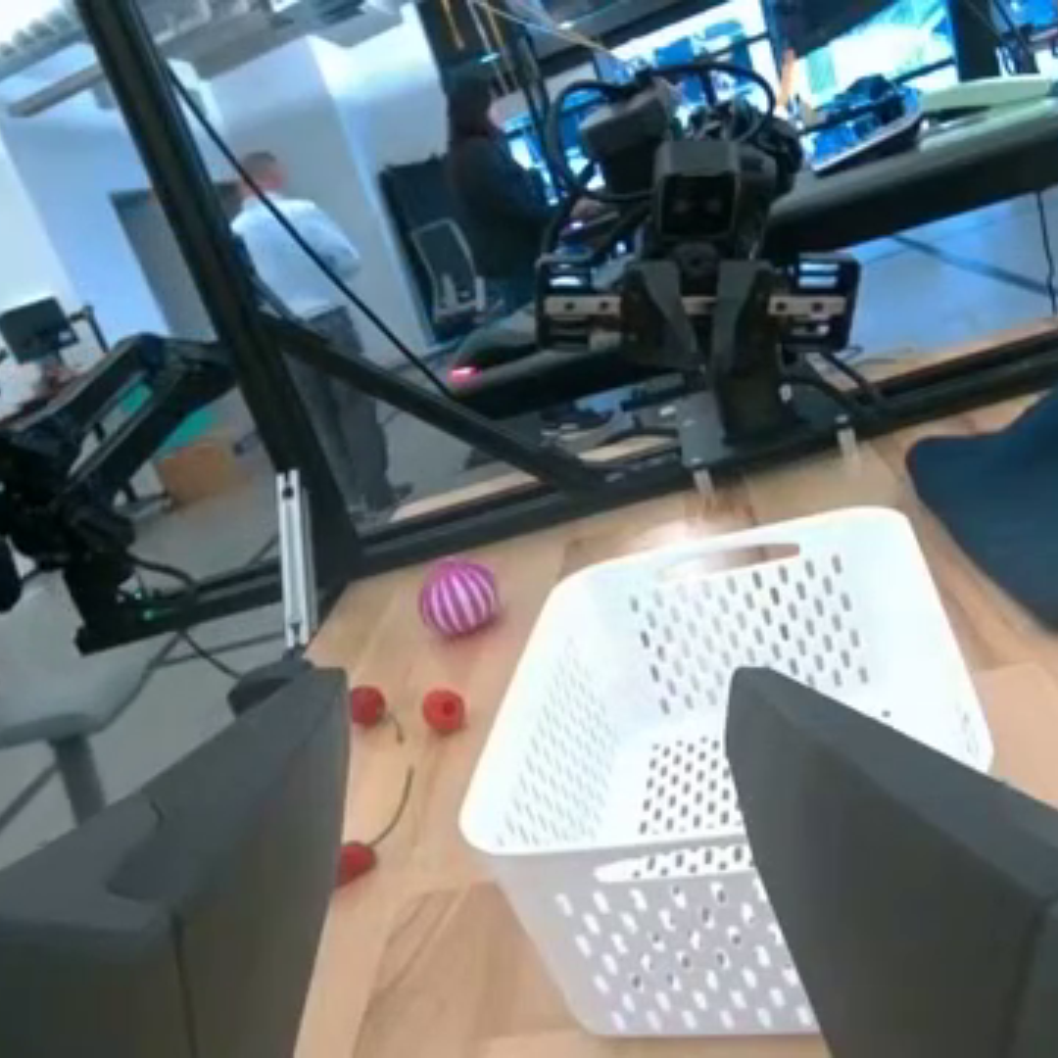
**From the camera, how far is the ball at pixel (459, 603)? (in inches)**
Approximately 24.9 inches

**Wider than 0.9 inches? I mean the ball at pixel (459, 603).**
Yes

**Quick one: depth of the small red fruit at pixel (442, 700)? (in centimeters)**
Approximately 52.1 centimeters

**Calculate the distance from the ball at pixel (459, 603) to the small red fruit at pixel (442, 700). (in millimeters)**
Approximately 120 millimeters

